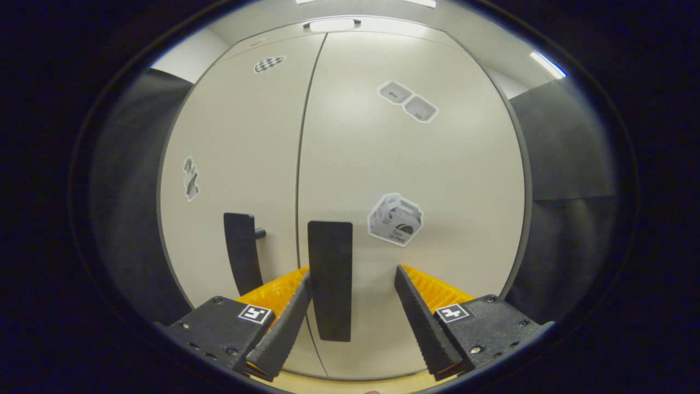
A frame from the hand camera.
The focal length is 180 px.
1. In this photo, does the point at (280, 241) lie less than 14 inches from the point the shot was taken from? Reply YES or NO.
YES
2. Tell me the distance from the viewpoint to the point at (320, 135). Give it in inches. Roughly is fine. Number only.
6
3. camera to the point at (360, 272) distance pls
Give it in inches. Roughly is fine. Number only.
6
4. Can you estimate how far the point at (280, 241) is from the point at (320, 135) (inches)? Roughly is fine. Number only.
4
5. Depth reading at the point at (458, 238) (inches)? Roughly is fine. Number only.
6
